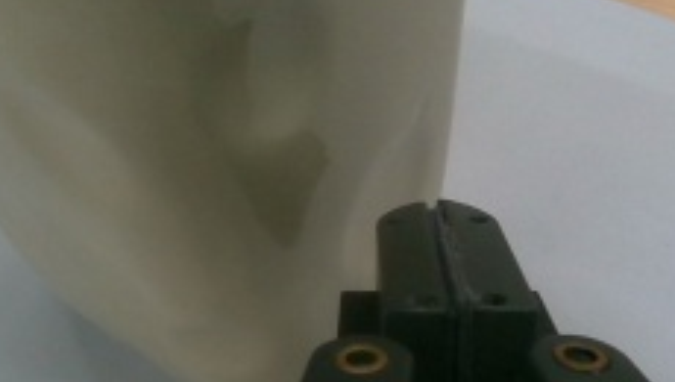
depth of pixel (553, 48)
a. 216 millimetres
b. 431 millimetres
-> a
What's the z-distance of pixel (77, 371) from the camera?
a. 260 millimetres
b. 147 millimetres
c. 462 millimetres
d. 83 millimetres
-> b
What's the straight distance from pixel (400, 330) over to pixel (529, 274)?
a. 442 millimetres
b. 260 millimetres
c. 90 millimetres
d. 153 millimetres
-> c
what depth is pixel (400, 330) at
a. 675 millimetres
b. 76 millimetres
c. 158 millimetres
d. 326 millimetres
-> b
